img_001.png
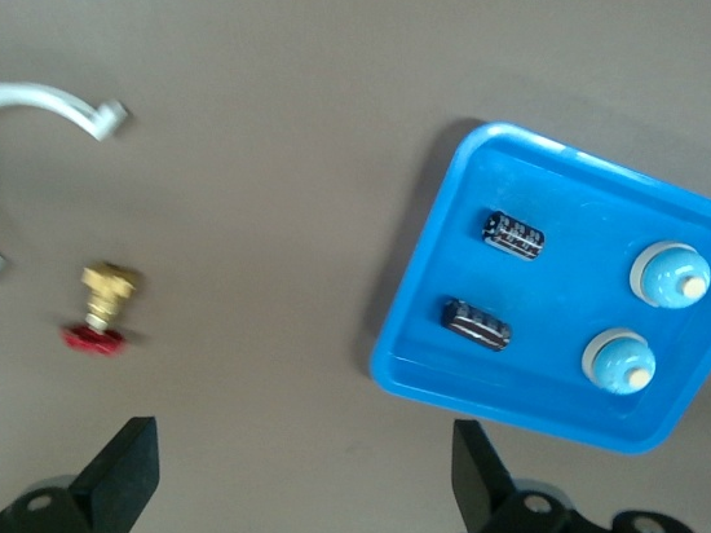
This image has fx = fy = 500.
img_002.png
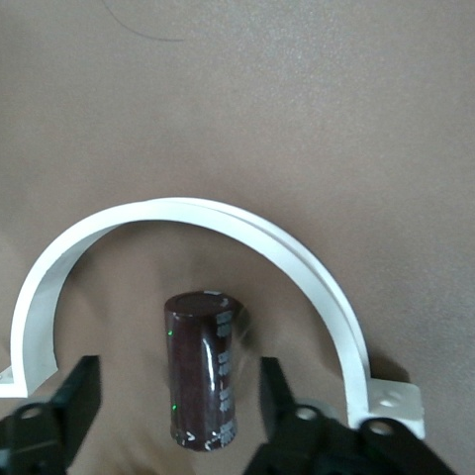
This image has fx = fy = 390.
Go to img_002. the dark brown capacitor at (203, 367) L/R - right
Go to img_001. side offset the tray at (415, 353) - right 0.087 m
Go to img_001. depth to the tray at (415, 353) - 0.491 m
